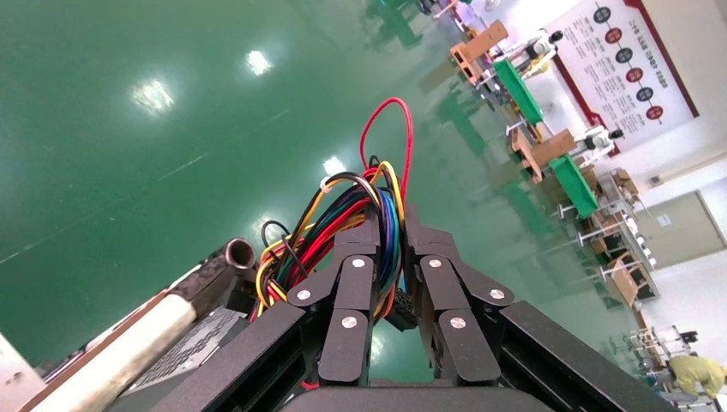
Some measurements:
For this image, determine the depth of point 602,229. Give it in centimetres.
419.1
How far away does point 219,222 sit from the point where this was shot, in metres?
1.408
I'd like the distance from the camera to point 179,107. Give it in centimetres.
150.6
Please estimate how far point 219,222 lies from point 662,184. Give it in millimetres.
4645
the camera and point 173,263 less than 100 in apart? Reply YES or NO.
YES
